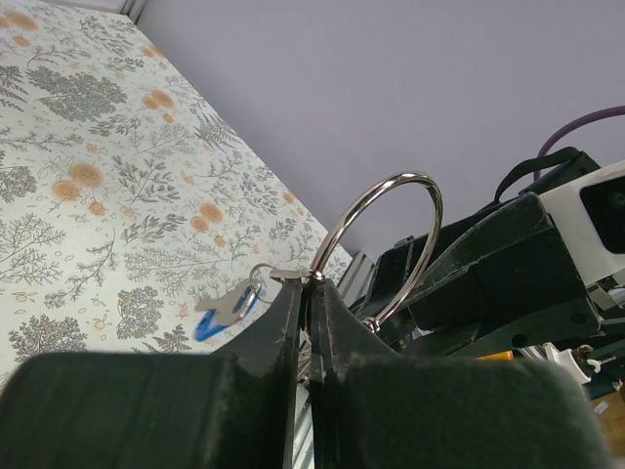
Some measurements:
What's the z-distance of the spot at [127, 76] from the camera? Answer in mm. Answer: 666
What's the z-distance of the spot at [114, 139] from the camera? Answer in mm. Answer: 554
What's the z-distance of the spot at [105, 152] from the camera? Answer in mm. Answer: 527
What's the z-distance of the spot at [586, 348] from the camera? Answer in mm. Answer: 1220
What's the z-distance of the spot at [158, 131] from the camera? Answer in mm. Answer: 635
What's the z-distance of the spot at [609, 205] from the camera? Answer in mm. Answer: 199
